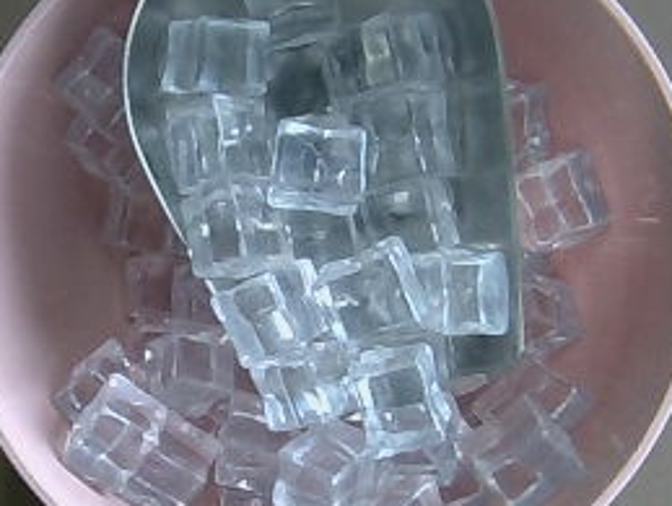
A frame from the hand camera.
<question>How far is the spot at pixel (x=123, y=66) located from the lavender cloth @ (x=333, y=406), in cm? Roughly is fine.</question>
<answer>I can't spot any lavender cloth.</answer>
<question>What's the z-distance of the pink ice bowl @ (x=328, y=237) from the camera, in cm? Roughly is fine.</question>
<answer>around 33 cm</answer>
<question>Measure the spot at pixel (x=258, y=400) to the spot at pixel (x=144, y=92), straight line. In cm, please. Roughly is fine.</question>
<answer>around 9 cm</answer>
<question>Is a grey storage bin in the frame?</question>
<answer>no</answer>
